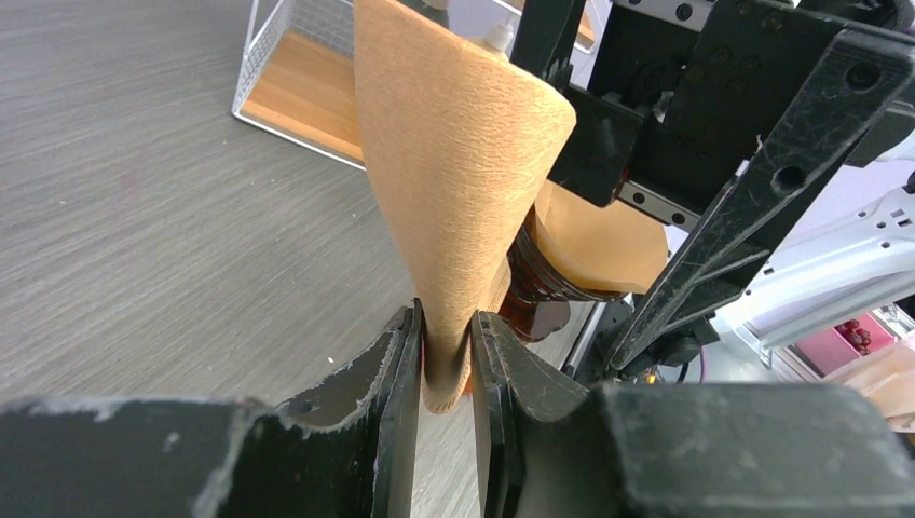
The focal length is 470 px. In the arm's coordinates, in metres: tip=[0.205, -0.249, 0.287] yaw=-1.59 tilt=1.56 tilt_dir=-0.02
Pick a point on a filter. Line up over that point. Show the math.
Filter: pixel (464, 162)
Spot straight below the gripper: (447, 317)
Offset right in the picture: about -0.023 m, after correcting for the viewing angle (in raw pixels, the point is right of the landing spot)
Offset up in the picture: about 0.003 m
Picture right, in the arm's axes = (cos(yaw), sin(yaw)) = (cos(-1.59), sin(-1.59)) = (-0.019, -1.000)
Picture up, in the arm's axes = (-sin(yaw), cos(yaw)) = (1.000, -0.019)
Move = offset right * picture right + offset up * picture up = -0.023 * (-0.019, -1.000) + 0.003 * (1.000, -0.019) = (0.003, 0.023) m
Target = tip + move = (0.205, -0.249) + (0.003, 0.023) = (0.208, -0.226) m
Length of the move = sqrt(0.003^2 + 0.023^2) = 0.023 m
Lined up before moving (within 0.02 m)? 0.023 >= 0.02, so no
